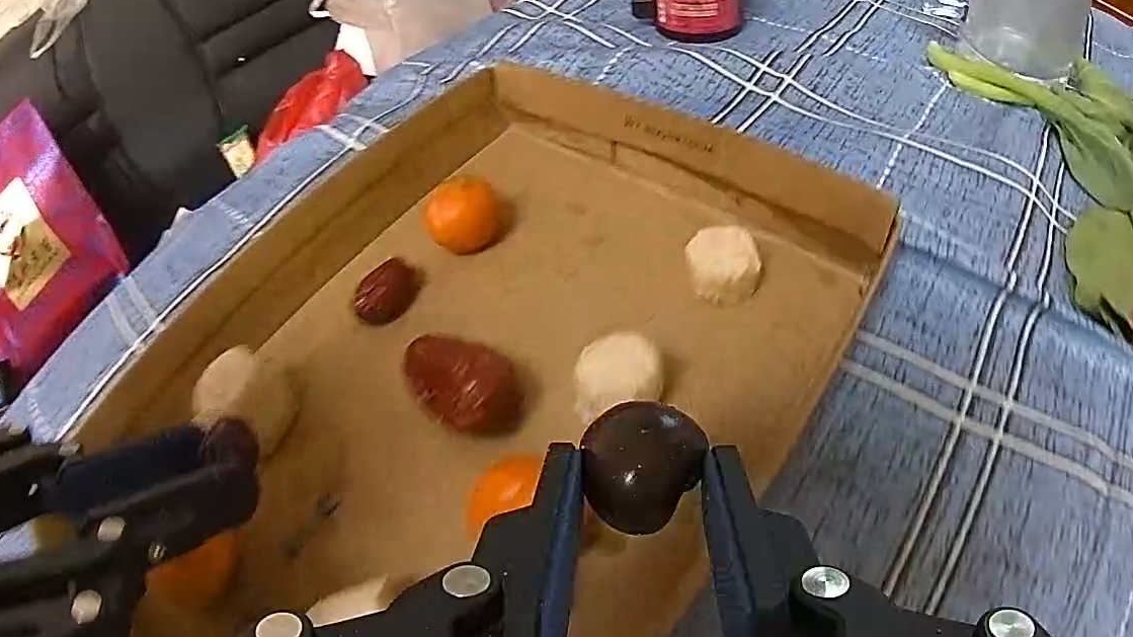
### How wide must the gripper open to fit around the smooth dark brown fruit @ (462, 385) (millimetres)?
About 27 millimetres.

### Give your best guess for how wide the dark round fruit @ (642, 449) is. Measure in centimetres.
About 2.3 centimetres.

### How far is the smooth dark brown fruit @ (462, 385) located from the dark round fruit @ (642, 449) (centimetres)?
About 8.7 centimetres.

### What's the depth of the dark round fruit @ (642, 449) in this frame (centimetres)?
About 11.6 centimetres.

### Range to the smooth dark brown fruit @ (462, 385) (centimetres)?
About 18.4 centimetres.

